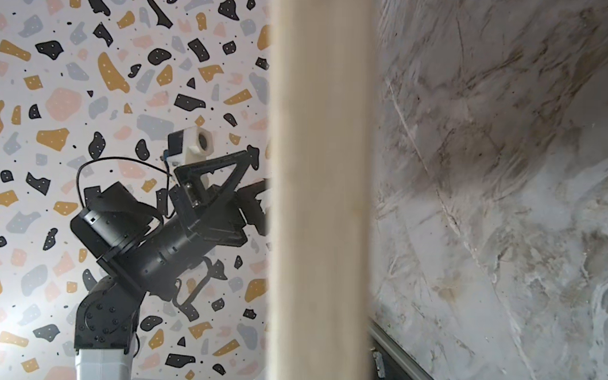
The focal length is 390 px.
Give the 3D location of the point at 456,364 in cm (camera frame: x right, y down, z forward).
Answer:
(16.5, 17.6, 40.5)

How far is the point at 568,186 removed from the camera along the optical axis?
28.9 centimetres

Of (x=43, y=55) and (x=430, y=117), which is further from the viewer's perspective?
(x=43, y=55)

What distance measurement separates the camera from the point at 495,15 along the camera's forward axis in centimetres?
37.8

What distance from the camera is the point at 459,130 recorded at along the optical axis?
1.385 feet

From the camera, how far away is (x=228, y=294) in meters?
0.831

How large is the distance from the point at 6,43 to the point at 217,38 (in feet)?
1.201

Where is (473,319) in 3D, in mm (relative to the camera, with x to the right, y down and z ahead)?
(173, 122, 382)

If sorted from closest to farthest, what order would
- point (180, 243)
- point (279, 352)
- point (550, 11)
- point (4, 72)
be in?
point (279, 352) → point (550, 11) → point (180, 243) → point (4, 72)

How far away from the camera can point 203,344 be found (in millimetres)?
823

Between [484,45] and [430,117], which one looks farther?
[430,117]

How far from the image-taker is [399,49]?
1.878 feet

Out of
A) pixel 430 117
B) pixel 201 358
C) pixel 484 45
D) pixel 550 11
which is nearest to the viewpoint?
pixel 550 11

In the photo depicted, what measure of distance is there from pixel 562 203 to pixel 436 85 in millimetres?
224

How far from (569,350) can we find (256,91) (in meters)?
0.679

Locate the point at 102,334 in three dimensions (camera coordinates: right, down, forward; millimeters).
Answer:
(-225, 151, 437)

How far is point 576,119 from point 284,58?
1.025ft

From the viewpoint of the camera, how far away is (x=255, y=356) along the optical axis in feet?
2.790

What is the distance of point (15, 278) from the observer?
29.20 inches

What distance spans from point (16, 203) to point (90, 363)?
446 mm

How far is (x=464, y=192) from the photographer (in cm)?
40.8

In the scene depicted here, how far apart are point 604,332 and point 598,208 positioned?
8.0 centimetres

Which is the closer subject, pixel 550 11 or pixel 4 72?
pixel 550 11
